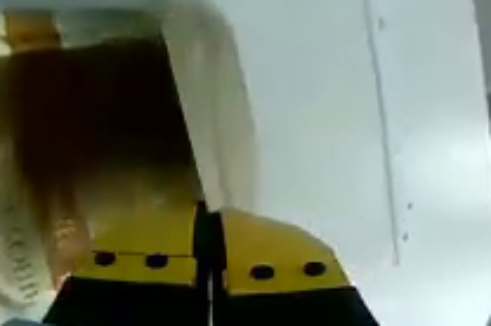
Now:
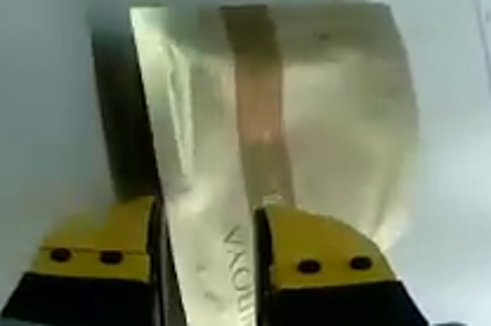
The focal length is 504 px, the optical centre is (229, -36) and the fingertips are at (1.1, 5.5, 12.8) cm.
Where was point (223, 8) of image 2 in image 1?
[5, 12]
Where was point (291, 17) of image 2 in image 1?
[87, 22]
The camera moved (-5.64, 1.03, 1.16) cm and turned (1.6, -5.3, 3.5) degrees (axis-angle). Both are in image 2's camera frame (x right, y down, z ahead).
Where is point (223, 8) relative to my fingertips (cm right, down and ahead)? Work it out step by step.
Same point in image 1: (5, 12)
Lens distortion: too large to triangulate
Depth by eye: about 16.0 cm
Right of the camera = (x - centre x) * depth / focal length = (223 - 229) * 16.0 / 504 = -0.2 cm
Down from the camera = (y - centre y) * depth / focal length = (8 - (-36)) * 16.0 / 504 = 1.4 cm
From the fingertips = (right, down, depth) - fingertips = (-0.2, 1.4, 16.0) - (1.1, 5.5, 12.8) = (-1.3, -4.1, 3.2) cm
Between the fingers? no
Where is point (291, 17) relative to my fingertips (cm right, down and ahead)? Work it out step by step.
Same point in image 1: (87, 22)
Lens distortion: small
Corrected for the turn = (87, 22) rotated by (-1.6, 5.3, -3.5) degrees = (140, 42)
Parallax in x = 140 - 291 = -151 px
Pixels from centre = 140 - 229 = -89 px
Depth = (focal length * move right - pixels from centre * move ahead) / parallax = (504 * (-5.64) - (-89) * 1.16) / (-151) = (-2842.56 - (-103.24)) / (-151) = -2739.32 / (-151) = 18.1 cm
Right of the camera = (x - centre x) * depth / focal length = (291 - 229) * 18.1 / 504 = 2.2 cm
Down from the camera = (y - centre y) * depth / focal length = (17 - (-36)) * 18.1 / 504 = 1.9 cm
From the fingertips = (right, down, depth) - fingertips = (2.2, 1.9, 18.1) - (1.1, 5.5, 12.8) = (1.1, -3.6, 5.3) cm
Between the fingers? no
